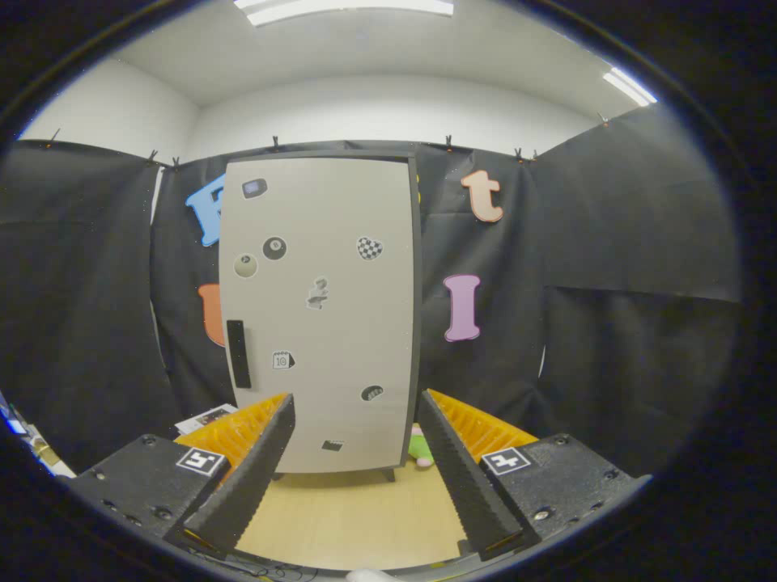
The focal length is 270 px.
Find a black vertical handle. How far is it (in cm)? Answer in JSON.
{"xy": [239, 354], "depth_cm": 47.4}
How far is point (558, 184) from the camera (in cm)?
64.2
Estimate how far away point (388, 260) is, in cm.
48.3
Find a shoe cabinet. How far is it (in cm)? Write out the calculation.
Location: (323, 310)
Edges: (221, 311), (415, 315)
Size in the image = sqrt((415 - 221)^2 + (315 - 311)^2) = 194 px
True size: about 37.7 cm
Depth = focal length * true size / size in the image = 270 * 37.7 / 194 = 52.5 cm
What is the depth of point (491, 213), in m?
1.034
